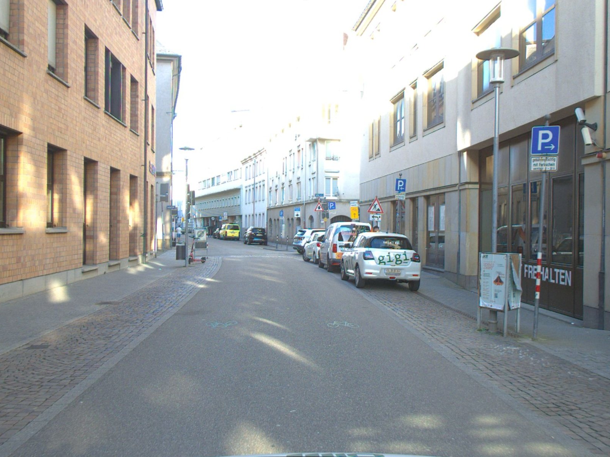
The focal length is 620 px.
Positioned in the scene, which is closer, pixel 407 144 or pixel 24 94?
pixel 24 94

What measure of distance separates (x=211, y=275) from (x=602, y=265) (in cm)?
1251

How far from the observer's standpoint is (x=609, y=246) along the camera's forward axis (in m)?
11.0

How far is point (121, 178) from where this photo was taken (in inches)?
892

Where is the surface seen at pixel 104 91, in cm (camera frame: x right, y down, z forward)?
(-659, -430, 2015)

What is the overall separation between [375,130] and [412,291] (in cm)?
1620

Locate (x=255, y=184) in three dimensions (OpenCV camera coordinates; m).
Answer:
(-5.99, -5.13, 74.44)

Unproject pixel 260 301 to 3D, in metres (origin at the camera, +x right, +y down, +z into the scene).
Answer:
(-0.92, 1.47, 12.96)

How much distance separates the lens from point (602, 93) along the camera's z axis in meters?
11.2

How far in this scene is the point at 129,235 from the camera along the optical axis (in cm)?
2394

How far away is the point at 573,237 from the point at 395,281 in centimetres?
479

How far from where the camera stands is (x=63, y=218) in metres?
16.7

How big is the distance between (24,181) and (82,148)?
442 centimetres

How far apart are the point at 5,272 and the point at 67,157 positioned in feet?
15.6

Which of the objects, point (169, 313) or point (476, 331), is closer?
point (476, 331)

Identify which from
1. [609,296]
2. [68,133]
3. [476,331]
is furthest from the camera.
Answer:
[68,133]

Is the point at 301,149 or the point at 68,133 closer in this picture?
the point at 68,133

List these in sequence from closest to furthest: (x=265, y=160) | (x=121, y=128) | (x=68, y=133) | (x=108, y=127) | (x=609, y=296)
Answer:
(x=609, y=296), (x=68, y=133), (x=108, y=127), (x=121, y=128), (x=265, y=160)

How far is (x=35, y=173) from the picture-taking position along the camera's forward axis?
14350 millimetres

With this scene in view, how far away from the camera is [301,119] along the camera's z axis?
169 ft

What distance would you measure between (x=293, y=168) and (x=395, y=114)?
27.1 metres

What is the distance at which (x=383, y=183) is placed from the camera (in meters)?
29.6

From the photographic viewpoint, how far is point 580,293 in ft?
42.3
